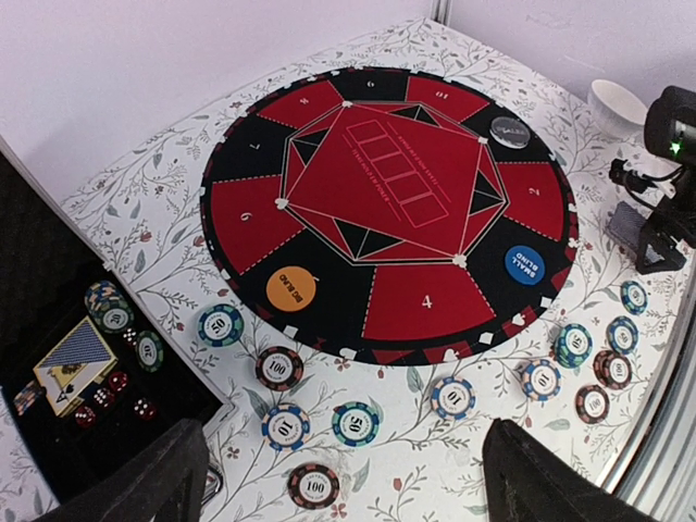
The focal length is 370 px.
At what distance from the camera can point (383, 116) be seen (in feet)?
1.635

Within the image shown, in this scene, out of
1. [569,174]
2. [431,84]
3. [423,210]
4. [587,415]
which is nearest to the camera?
[587,415]

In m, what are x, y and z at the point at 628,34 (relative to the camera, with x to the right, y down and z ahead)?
(0.504, -0.394, 0.443)

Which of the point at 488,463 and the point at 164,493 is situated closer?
the point at 164,493

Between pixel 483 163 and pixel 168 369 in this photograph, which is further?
pixel 483 163

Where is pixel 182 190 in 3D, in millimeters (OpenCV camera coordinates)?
(-206, -82, 434)

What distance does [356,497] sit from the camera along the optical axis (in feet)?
0.865

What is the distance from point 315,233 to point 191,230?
0.146 metres

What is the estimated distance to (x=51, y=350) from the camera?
0.293 m

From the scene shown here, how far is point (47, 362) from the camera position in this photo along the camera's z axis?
0.936 feet

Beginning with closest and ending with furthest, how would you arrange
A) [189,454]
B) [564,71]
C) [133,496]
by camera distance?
[133,496] < [189,454] < [564,71]

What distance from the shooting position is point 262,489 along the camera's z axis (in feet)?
0.873

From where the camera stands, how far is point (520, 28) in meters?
0.616

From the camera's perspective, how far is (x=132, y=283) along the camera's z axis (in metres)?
0.368

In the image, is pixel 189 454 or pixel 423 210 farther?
pixel 423 210

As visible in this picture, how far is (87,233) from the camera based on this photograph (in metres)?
0.405

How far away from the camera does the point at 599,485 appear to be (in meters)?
0.250

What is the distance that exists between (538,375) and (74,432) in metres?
0.442

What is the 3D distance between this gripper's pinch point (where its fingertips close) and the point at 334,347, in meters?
0.239

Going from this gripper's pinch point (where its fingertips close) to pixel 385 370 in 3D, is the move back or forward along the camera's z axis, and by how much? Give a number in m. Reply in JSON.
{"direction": "forward", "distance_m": 0.228}

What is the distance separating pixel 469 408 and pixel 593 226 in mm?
293

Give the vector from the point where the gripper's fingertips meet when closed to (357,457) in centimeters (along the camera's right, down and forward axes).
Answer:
(1.0, 11.8, 18.8)

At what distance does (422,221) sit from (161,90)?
408 millimetres

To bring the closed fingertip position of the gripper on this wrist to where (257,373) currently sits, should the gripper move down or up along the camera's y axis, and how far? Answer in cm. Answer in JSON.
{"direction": "down", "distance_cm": 5.0}

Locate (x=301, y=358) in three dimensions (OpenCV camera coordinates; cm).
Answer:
(-3.9, 9.4, 32.9)

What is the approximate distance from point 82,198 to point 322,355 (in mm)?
410

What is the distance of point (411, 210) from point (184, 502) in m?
0.373
